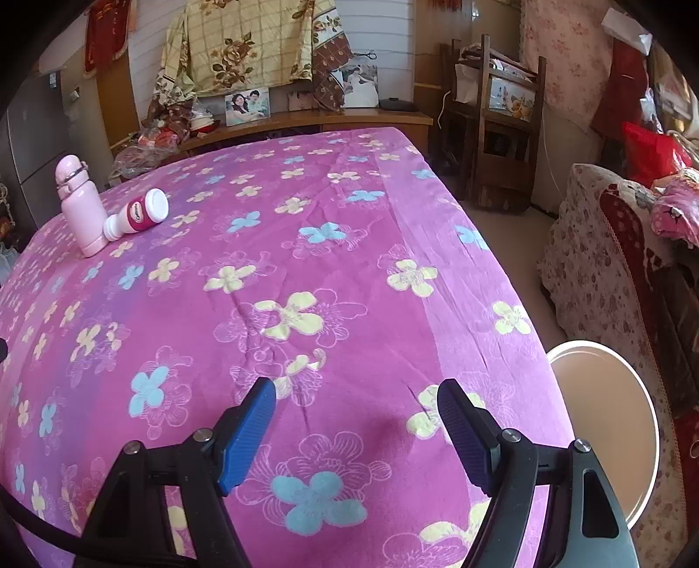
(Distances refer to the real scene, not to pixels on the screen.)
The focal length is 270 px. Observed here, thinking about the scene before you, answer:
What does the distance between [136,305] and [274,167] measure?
12.26 inches

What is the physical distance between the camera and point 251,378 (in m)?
0.145

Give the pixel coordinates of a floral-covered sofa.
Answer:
[612, 271]

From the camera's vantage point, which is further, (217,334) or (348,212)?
(348,212)

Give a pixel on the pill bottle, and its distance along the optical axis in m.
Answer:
(139, 215), 0.252 m

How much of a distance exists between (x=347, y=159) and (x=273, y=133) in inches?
40.05

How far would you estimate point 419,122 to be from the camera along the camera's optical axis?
1.057m

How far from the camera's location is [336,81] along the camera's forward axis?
100.6 centimetres

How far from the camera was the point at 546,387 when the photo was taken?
134 mm

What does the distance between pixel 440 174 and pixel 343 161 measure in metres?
1.336

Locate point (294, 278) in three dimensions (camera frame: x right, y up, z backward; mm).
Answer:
(-45, 22, -200)

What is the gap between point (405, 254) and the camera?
217mm

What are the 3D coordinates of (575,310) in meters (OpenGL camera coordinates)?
(0.656, -0.007, -0.595)

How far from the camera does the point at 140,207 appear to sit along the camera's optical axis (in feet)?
0.813

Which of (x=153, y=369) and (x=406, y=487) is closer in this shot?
(x=406, y=487)

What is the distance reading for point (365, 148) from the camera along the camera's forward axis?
444mm

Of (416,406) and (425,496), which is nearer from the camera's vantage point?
(425,496)

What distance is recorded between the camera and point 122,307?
18.5 cm

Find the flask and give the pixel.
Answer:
(81, 208)

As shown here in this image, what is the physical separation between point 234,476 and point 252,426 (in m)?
0.025
